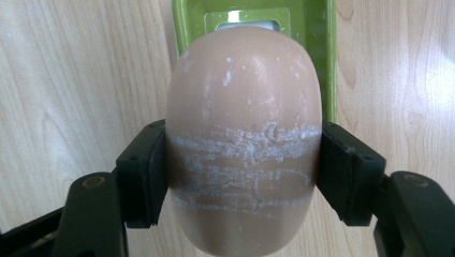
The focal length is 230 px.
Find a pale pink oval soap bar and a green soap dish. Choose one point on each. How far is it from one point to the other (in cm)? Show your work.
Pale pink oval soap bar: pixel (244, 121), depth ≈ 6.3 cm
Green soap dish: pixel (302, 18), depth ≈ 14.7 cm
Offset in the image plane ≈ 8.0 cm
Depth offset = 14.7 - 6.3 = 8.4 cm
Straight-line distance = √(offset in the image plane² + depth offset²) = √(8.0² + 8.4²) = 11.6 cm
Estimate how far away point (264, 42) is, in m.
0.07
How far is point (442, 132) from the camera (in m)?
0.20
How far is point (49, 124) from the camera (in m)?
0.15
